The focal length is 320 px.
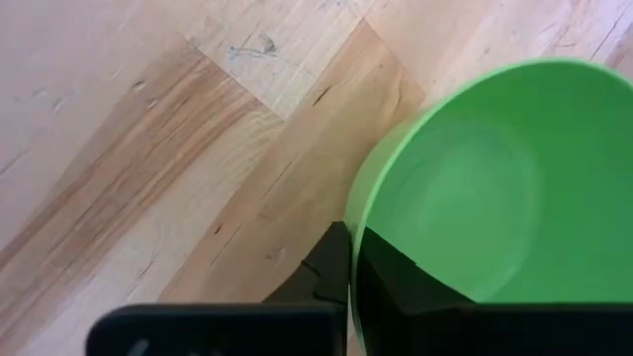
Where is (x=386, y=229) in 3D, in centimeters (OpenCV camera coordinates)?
(2.8, 2.0, 13.4)

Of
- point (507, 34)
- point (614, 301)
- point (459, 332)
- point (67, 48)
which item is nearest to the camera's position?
point (459, 332)

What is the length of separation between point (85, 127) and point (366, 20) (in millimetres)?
115

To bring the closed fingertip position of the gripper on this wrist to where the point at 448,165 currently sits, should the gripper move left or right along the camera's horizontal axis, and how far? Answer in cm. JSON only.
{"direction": "right", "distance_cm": 4.5}

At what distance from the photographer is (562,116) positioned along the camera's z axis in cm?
12.5

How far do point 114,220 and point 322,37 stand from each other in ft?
0.346

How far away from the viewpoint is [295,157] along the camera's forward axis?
138mm

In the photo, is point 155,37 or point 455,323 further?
point 155,37

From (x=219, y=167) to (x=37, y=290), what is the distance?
68 mm

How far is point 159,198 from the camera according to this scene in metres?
0.114

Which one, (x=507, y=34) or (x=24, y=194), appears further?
(x=507, y=34)

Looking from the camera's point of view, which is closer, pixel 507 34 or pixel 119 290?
pixel 119 290

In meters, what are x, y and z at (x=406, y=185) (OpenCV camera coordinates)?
(0.036, 0.002, 0.132)

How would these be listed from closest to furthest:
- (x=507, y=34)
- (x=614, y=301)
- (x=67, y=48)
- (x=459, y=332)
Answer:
(x=459, y=332) → (x=67, y=48) → (x=614, y=301) → (x=507, y=34)

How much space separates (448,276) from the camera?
14.8cm

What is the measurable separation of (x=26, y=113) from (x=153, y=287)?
0.226 feet

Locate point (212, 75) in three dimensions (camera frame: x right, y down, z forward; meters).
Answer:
(-0.039, -0.039, 0.117)

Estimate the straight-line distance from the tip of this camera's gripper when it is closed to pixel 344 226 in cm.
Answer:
0.7

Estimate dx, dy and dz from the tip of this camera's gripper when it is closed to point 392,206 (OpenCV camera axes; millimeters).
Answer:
(20, -9, 23)

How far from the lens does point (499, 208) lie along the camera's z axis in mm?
147

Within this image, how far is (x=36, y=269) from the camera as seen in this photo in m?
0.099

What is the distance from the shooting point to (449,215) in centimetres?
14.1

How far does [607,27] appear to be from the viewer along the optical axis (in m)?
0.187

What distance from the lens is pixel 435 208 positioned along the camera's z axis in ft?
0.456

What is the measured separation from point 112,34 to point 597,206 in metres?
0.197

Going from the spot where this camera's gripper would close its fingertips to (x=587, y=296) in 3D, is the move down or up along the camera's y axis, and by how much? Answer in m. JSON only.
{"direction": "down", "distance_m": 0.030}

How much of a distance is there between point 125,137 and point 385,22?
0.379 feet
